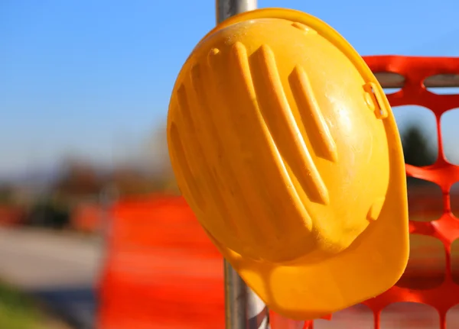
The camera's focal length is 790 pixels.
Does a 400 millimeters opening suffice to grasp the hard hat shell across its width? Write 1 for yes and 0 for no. 1
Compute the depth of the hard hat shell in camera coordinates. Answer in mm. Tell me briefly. It's 660 millimeters away.
